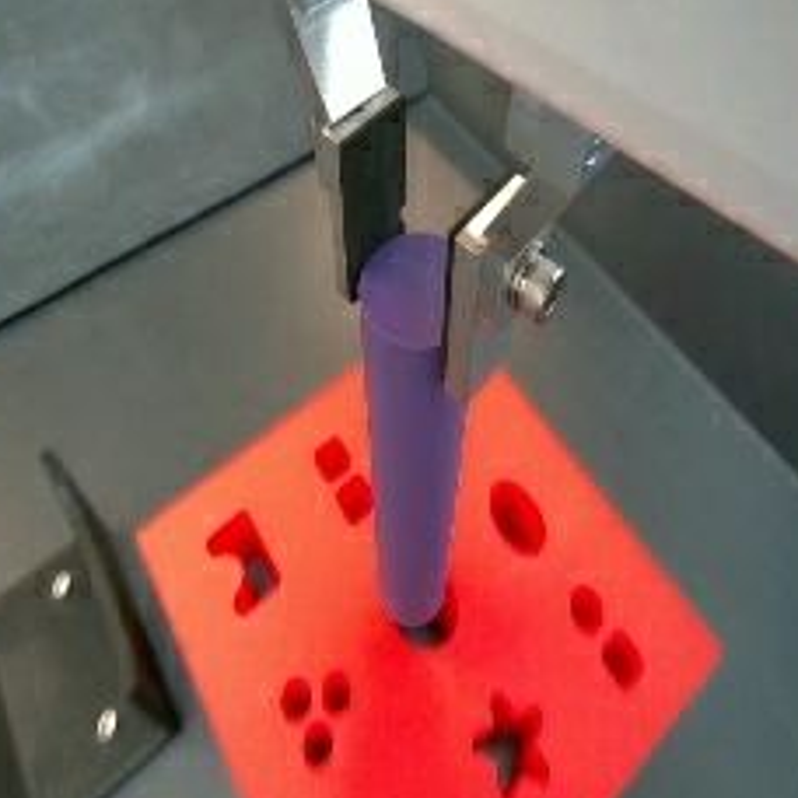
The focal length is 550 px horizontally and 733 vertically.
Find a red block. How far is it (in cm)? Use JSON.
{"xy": [561, 649], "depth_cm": 28.5}
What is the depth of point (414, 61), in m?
0.554
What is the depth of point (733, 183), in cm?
6.2
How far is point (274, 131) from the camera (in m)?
0.504
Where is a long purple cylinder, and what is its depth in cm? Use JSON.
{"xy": [414, 428], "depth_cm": 16.3}
